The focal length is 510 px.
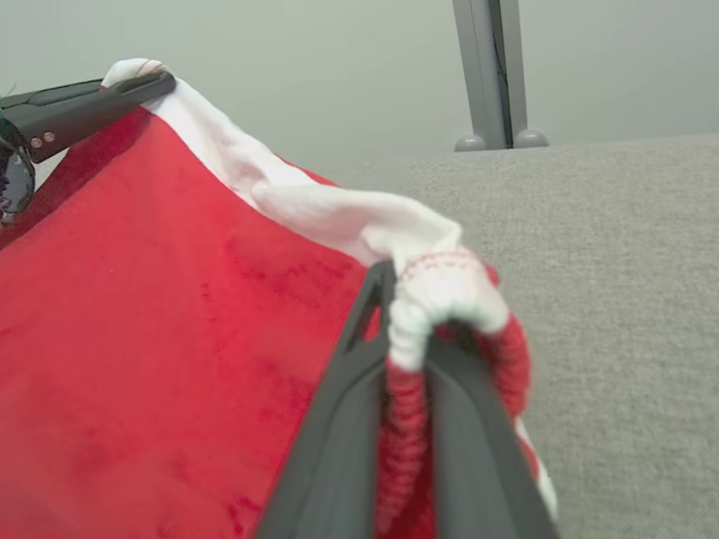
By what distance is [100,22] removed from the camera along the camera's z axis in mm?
671

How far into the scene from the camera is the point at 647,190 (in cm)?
21.9

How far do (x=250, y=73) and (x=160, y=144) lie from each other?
1.382 feet

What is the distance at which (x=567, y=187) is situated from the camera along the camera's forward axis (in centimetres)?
23.8

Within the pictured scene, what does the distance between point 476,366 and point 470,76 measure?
1.792 ft

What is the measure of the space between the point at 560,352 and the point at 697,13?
46.8 centimetres

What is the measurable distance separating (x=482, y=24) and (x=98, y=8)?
1.600 feet

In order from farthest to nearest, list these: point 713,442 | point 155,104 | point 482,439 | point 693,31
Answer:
point 693,31 → point 155,104 → point 713,442 → point 482,439

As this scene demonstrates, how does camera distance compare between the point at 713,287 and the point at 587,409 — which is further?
the point at 713,287

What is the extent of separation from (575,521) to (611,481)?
0.014 m

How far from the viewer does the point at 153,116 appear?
0.921 feet

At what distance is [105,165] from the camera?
272mm

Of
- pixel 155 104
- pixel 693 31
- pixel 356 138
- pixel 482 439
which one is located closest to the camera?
pixel 482 439

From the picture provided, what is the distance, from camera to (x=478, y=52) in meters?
0.537

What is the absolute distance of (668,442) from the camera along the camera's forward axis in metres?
0.124

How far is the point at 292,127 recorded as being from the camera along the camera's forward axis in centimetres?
67.4

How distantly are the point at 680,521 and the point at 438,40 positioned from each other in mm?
530

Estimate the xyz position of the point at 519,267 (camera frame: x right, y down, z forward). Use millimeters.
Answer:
(63, -1, 194)

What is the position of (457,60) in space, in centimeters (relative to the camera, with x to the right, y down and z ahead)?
(10.8, -23.4, 54.6)

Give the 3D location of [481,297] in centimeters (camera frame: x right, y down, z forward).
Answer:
(1.9, 0.4, 7.6)

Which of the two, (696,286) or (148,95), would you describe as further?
(148,95)

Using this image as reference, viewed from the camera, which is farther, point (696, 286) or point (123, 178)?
point (123, 178)

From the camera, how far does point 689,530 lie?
4.24 inches
